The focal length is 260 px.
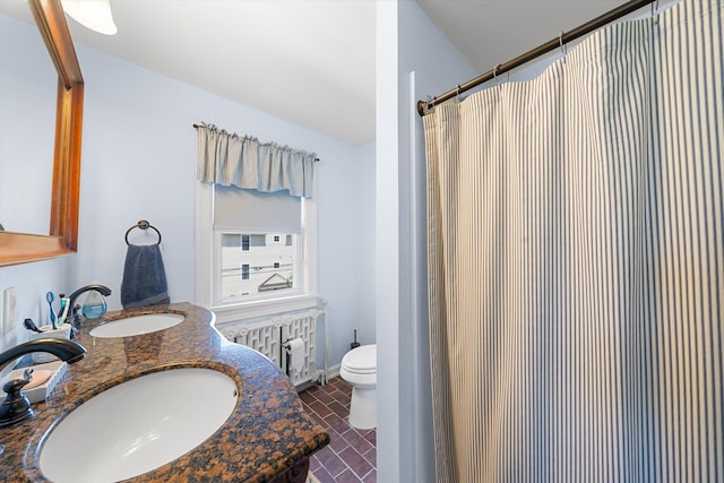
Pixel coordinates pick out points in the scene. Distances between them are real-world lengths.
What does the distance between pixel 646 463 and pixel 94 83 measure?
266 cm

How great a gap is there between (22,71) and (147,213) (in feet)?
3.28

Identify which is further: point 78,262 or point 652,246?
point 78,262

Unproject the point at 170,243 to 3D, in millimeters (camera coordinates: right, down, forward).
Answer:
(-1248, 15, 1683)

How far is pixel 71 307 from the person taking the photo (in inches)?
44.2

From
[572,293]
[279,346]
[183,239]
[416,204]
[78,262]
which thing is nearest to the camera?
[572,293]

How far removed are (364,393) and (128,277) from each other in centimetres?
162

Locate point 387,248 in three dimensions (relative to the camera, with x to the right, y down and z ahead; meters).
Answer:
(0.10, 0.03, 1.02)

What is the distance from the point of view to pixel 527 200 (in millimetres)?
785

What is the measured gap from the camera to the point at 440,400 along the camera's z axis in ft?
3.23

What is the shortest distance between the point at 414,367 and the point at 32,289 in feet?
4.67

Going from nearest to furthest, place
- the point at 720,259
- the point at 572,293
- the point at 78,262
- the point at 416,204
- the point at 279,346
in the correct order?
the point at 720,259, the point at 572,293, the point at 416,204, the point at 78,262, the point at 279,346

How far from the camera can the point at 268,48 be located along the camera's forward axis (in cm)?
138

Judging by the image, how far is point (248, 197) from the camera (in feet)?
6.70

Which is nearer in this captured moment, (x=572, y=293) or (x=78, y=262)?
(x=572, y=293)

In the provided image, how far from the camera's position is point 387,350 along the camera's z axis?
1011 millimetres

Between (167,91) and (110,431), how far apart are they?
1.88 m

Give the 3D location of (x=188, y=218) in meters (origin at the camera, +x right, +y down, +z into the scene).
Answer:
(-1.18, -0.15, 1.75)

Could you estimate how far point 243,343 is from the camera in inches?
75.4

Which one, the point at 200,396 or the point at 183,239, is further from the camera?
the point at 183,239

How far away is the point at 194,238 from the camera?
1.78 meters

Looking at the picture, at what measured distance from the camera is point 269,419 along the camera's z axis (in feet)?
1.72

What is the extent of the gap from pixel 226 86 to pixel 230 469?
6.74 ft
